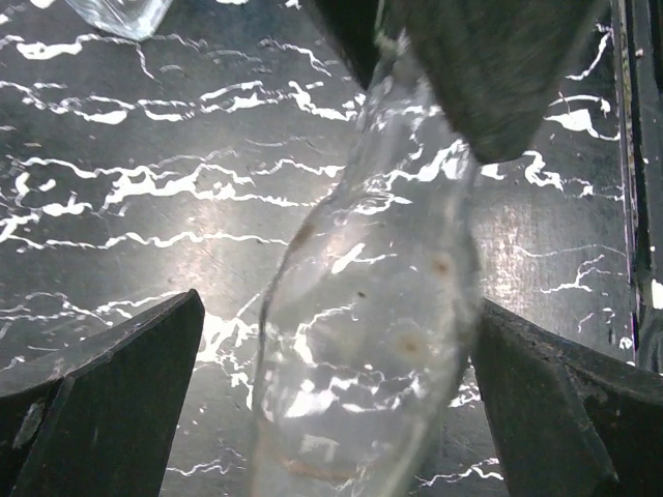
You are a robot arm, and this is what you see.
What depth does the camera see the spot at [566, 187] at?
A: 451 millimeters
B: 266 millimeters
B
For this image, determine the depth of the spot at [371, 363].
A: 239 millimeters
B: 62 millimeters
C: 153 millimeters
D: 98 millimeters
D
Which sits further from the lens, the spot at [568, 100] or the spot at [155, 399]?
A: the spot at [568, 100]
B: the spot at [155, 399]
A
What's the camera depth reading for the spot at [506, 375]?
A: 175 millimeters
B: 114 millimeters
B
Give me the depth of the spot at [152, 45].
A: 2411 millimeters
B: 1242 millimeters
C: 640 millimeters
D: 329 millimeters
D
how far away is the spot at [626, 440] from the camera in this shot
A: 42 millimeters
B: 66 millimeters
B
distance the spot at [152, 45] and the spot at [566, 187]
A: 628 millimeters
B: 301 millimeters
C: 1307 millimeters
B
What's the distance between the spot at [155, 399] and the spot at [506, 375]?
A: 42 millimeters
B: 193 millimeters
C: 90 millimeters
C
